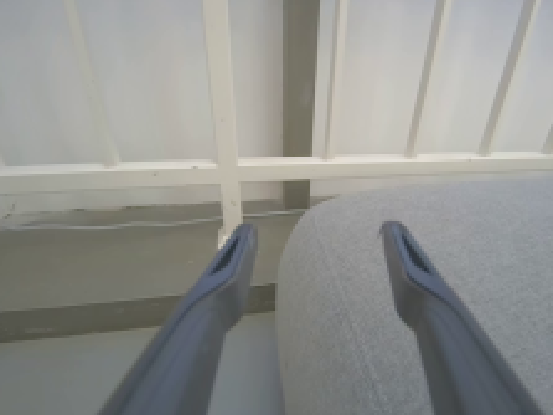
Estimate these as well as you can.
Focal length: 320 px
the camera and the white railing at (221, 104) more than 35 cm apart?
yes
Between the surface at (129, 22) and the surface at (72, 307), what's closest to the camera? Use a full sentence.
Of the surface at (129, 22) and the surface at (72, 307), the camera is closer to the surface at (72, 307).
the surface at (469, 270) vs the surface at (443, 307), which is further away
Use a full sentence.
Of the surface at (469, 270) and the surface at (443, 307), the more distant from the viewpoint is the surface at (469, 270).
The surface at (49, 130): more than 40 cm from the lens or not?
yes
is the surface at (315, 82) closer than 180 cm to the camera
yes
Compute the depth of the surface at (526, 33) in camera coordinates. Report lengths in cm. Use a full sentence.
The distance from the camera to the surface at (526, 33) is 54.6 cm.
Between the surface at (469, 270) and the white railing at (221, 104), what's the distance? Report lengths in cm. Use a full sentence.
As the crow flies, the surface at (469, 270) to the white railing at (221, 104) is 46.7 cm.
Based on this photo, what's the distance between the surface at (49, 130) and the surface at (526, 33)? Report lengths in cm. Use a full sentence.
The surface at (49, 130) and the surface at (526, 33) are 104.4 cm apart.
